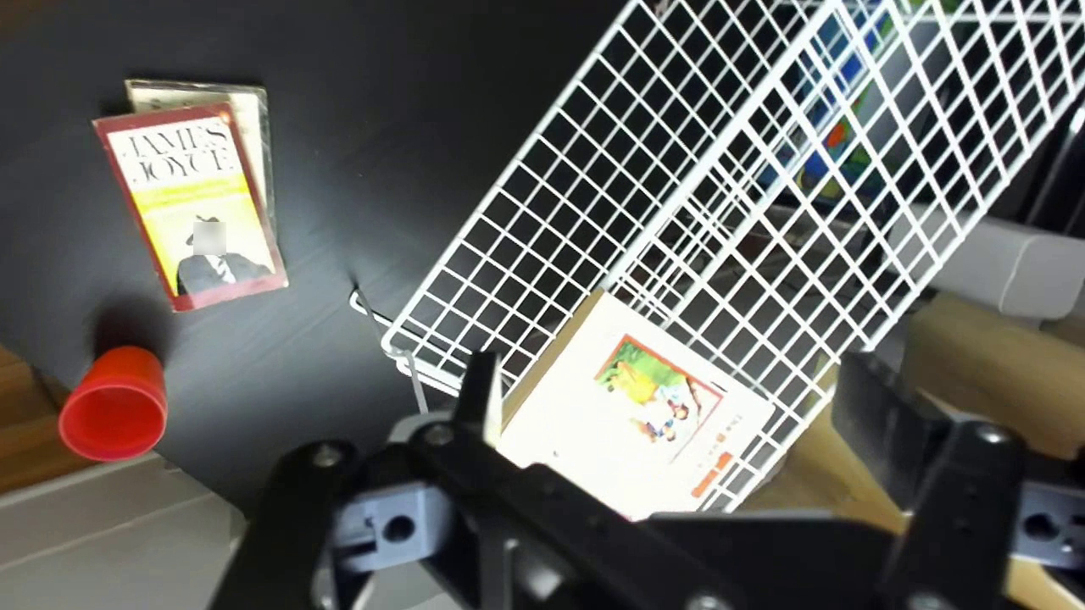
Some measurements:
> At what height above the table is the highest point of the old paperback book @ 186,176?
1.2 in.
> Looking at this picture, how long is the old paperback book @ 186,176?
7.1 in.
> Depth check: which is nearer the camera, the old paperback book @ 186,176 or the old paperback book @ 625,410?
The old paperback book @ 625,410.
